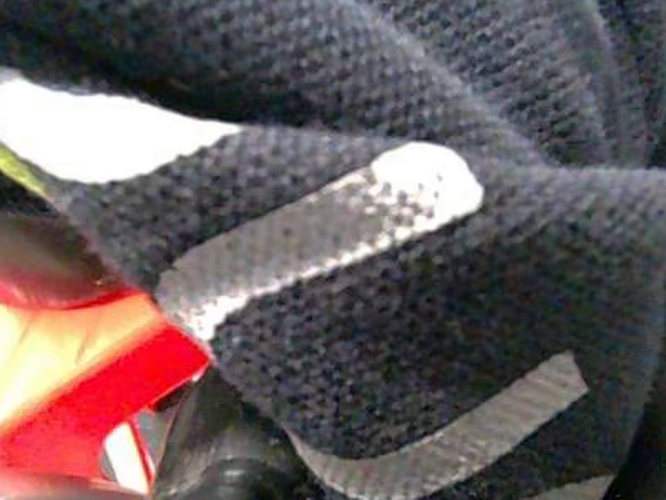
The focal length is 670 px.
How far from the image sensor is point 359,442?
54mm

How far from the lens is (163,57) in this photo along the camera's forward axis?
0.169ft

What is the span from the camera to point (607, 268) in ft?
0.168

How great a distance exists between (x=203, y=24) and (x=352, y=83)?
1.2 centimetres

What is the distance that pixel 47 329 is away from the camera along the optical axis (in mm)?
402

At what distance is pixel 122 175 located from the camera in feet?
0.166

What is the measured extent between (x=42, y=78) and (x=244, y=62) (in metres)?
0.016

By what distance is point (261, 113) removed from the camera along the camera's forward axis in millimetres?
53

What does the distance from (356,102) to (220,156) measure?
0.011m

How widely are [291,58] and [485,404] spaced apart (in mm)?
31

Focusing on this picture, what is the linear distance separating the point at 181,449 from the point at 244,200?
0.028 m

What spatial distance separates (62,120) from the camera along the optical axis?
0.173 feet

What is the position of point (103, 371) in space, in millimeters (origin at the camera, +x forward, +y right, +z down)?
(383, -132, 70)

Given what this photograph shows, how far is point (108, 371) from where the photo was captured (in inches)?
15.10

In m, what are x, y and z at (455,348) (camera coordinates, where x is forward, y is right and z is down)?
(0.052, 0.010, 0.008)

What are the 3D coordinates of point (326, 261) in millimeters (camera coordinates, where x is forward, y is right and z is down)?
(50, 0, 1)

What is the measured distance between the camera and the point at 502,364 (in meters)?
0.053

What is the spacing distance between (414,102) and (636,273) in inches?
0.85
